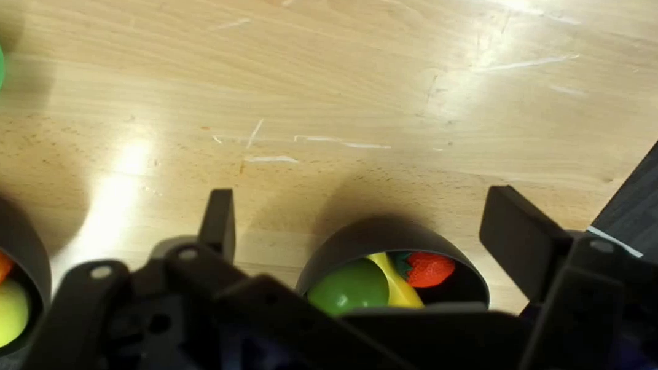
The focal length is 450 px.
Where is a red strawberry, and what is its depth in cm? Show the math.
Position in the image: (431, 265)
Edges: (410, 269), (454, 269)
Size in pixels = 454 - 410 = 44 px
Actual size ~ 3.9 cm
Distance = focal length * actual size / size in pixels = 450 * 3.9 / 44 = 39.9 cm
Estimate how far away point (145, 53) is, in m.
0.30
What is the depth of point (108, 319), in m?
0.09
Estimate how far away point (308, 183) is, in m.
0.36
